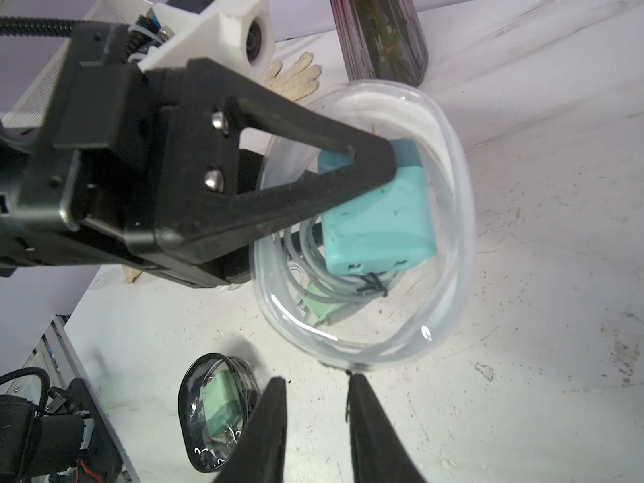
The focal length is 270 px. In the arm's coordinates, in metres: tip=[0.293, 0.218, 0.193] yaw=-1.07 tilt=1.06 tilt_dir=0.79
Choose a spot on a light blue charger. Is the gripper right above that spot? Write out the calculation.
Light blue charger: pixel (376, 230)
Where the gripper would land: (408, 400)
Gap right in the picture ≈ 0.030 m (measured parallel to the ground, though from here the point appears left of the landing spot)
Gap up in the picture ≈ 0.048 m
Picture right, in the arm's axes = (cos(yaw), sin(yaw)) = (cos(-1.07), sin(-1.07)) = (0.480, -0.877)
Picture up, in the arm's axes = (-sin(yaw), cos(yaw)) = (0.877, 0.480)
Move = gap right × picture right + gap up × picture up = 0.030 × (0.480, -0.877) + 0.048 × (0.877, 0.480) = (0.056, -0.003) m
Goal = tip + move = (0.293, 0.218) + (0.056, -0.003) = (0.349, 0.215) m
Length of the move = √(0.056² + (-0.003)²) = 0.056 m
Lined up (within 0.02 m)? 0.056 ≥ 0.02, so no
